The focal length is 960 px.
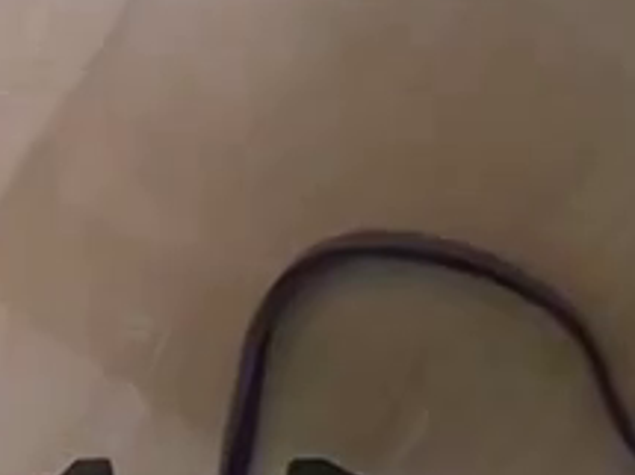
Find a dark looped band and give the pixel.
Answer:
(391,246)

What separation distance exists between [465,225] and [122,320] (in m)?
0.039

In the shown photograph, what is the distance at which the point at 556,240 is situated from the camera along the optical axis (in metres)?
0.106

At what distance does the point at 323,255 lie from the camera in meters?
0.107

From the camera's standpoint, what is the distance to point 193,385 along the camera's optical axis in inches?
4.44

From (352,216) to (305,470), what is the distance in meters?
0.028

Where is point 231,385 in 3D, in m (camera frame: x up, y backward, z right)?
(-0.017, -0.112, -0.010)

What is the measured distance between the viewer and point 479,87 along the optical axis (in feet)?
0.334

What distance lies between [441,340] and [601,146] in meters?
0.025

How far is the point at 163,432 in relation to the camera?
11.5 centimetres

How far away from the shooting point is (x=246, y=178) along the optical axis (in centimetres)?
10.5

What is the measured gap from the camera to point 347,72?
10.2 centimetres

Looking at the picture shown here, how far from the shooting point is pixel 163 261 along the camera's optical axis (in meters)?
0.108

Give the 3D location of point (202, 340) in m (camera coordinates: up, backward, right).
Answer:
(-0.012, -0.111, -0.013)

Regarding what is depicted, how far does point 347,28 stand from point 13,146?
3.8 cm
